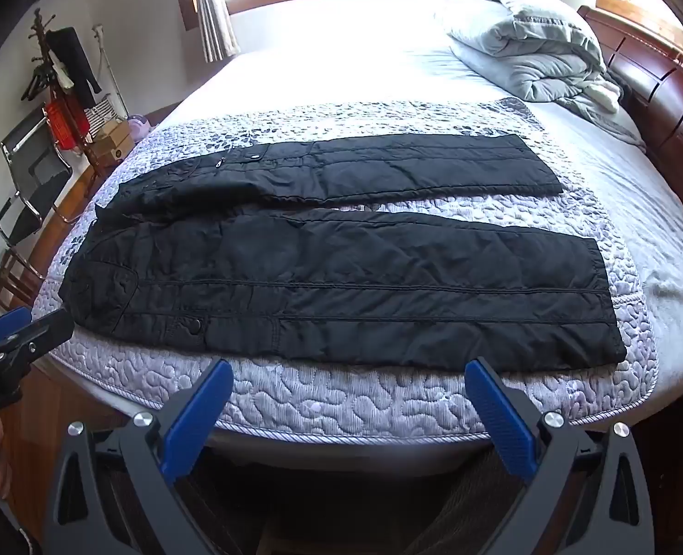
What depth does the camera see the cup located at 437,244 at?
I can't spot any cup.
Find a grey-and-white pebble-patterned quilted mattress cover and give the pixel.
439,403
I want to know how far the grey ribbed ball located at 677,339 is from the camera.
There isn't a grey ribbed ball in this view.
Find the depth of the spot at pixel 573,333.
23.7 cm from the camera.
